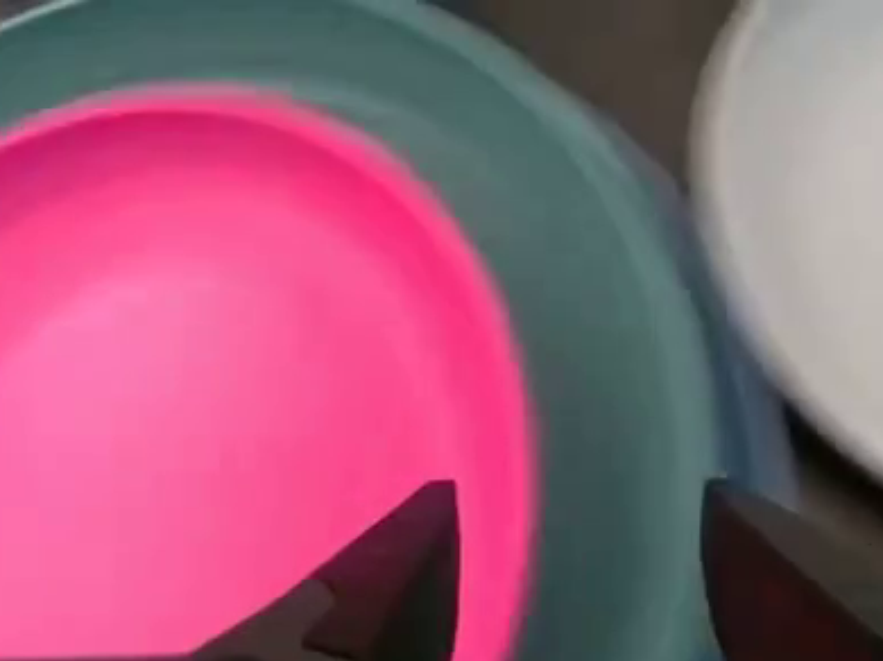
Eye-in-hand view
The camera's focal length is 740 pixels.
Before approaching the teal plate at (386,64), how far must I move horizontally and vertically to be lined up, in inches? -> 1.7 in left and 2.9 in up
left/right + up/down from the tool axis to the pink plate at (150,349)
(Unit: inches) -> 3.9 in left and 0.2 in up
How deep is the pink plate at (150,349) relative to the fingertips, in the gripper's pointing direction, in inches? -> approx. 3.1 in
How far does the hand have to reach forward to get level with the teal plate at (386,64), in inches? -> approx. 4.3 in
